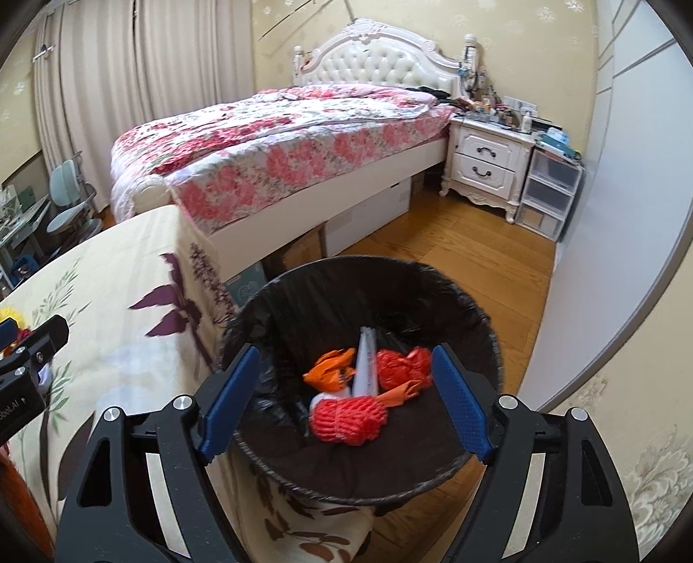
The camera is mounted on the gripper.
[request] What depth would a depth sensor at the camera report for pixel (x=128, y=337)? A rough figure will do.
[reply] 168 mm.
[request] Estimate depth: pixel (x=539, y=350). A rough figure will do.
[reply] About 740 mm from the camera.
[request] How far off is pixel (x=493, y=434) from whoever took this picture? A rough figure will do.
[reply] The camera is 60 mm from pixel (x=493, y=434).
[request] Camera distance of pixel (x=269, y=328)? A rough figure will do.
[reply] It's roughly 297 mm from the lens.
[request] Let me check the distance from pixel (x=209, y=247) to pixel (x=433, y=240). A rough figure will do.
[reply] 1136 mm
